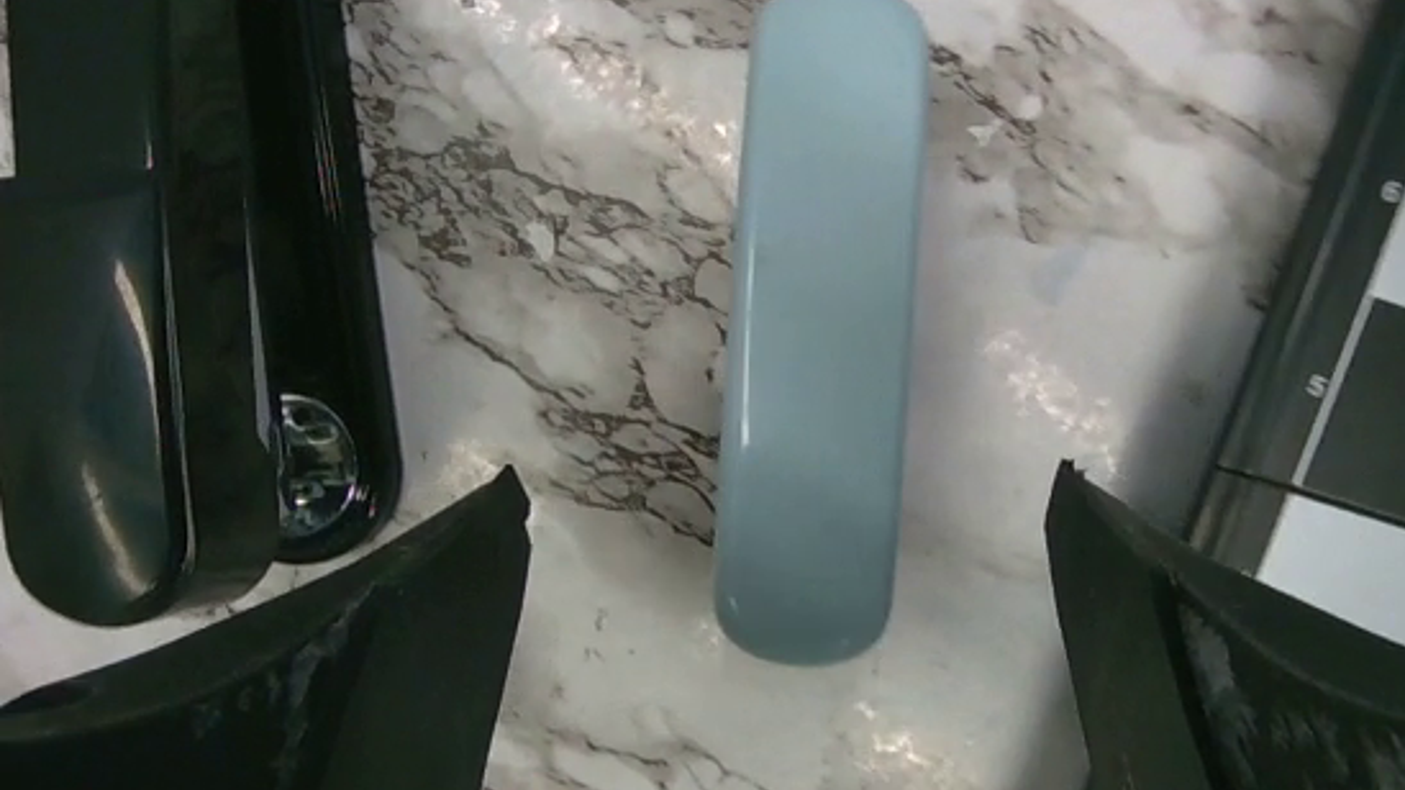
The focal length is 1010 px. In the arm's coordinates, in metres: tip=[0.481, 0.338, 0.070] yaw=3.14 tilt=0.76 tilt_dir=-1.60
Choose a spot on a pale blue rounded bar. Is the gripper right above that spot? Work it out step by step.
Pale blue rounded bar: pixel (821, 324)
Where the gripper would land: (786, 499)
Error right in the image ≈ 0.005 m
Error up in the image ≈ 0.026 m
Image right, in the arm's axes = (cos(yaw), sin(yaw)) = (cos(3.14), sin(3.14)) = (-1.000, 0.002)
Image up, in the arm's axes = (-sin(yaw), cos(yaw)) = (-0.002, -1.000)
Move = error right × image right + error up × image up = 0.005 × (-1.000, 0.002) + 0.026 × (-0.002, -1.000) = (-0.005, -0.026) m
Goal = tip + move = (0.481, 0.338) + (-0.005, -0.026) = (0.476, 0.312) m
Distance to move = √((-0.005)² + (-0.026)²) = 0.026 m
Lined up (within 0.02 m)? 0.026 ≥ 0.02, so no
